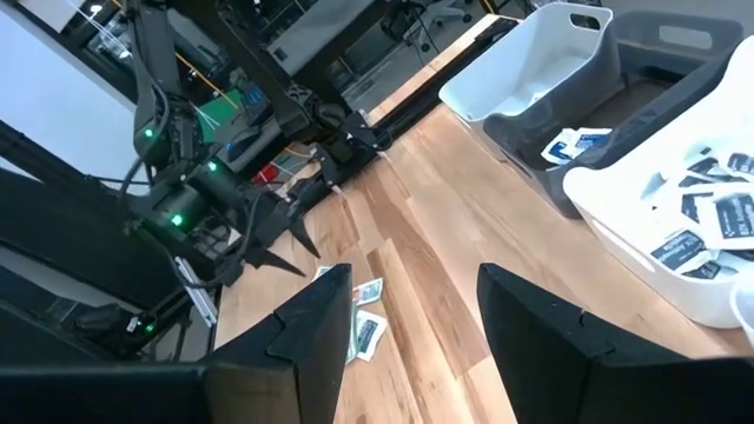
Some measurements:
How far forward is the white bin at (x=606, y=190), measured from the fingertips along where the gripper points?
21.8 centimeters
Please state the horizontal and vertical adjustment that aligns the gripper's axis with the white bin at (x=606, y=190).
18.1 centimeters right, 4.3 centimeters down
